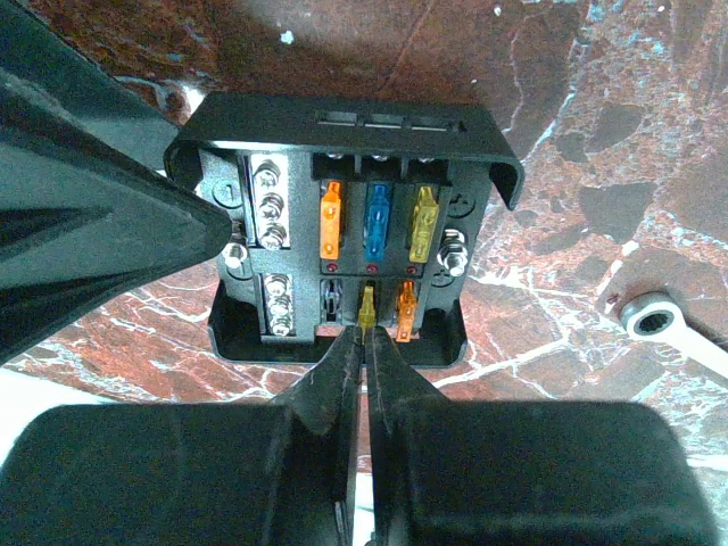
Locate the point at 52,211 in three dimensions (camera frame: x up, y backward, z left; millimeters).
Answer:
(12, -80, 57)

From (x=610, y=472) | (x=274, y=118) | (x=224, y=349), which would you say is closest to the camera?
(x=610, y=472)

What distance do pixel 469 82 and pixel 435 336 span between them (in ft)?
0.284

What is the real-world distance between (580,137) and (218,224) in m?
0.110

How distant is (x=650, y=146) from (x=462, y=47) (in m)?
0.069

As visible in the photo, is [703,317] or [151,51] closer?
[151,51]

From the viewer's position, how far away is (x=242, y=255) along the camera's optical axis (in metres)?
0.137

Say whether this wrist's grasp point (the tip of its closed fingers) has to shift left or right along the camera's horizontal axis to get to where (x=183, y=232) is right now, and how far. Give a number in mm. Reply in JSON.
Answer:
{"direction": "left", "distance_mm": 37}

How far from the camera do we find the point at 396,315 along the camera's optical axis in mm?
151

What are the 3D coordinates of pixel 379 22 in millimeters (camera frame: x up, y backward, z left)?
(66, -114, -3)

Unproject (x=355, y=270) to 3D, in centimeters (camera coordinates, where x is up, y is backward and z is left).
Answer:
(0.2, -13.8, 0.4)

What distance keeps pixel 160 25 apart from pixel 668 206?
6.61 inches

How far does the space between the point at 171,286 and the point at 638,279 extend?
0.611ft

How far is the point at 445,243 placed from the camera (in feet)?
0.464

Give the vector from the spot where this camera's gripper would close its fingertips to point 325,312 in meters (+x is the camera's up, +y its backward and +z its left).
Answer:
(0.006, -0.003, 0.008)

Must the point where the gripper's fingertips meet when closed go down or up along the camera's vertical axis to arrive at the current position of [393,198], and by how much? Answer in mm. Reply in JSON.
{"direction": "up", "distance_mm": 39}

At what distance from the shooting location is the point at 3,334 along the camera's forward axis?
0.085 metres

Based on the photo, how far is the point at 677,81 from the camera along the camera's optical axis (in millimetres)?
125

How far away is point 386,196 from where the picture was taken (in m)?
0.118

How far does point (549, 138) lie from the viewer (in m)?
0.136

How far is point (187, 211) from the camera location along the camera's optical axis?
0.326 ft

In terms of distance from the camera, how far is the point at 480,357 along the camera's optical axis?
211 millimetres

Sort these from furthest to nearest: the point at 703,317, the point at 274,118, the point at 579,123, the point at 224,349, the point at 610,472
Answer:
the point at 703,317 → the point at 224,349 → the point at 579,123 → the point at 274,118 → the point at 610,472

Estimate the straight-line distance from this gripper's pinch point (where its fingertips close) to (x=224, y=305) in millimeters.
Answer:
46

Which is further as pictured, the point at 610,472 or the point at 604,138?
the point at 604,138

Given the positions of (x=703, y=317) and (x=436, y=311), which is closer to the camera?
(x=436, y=311)
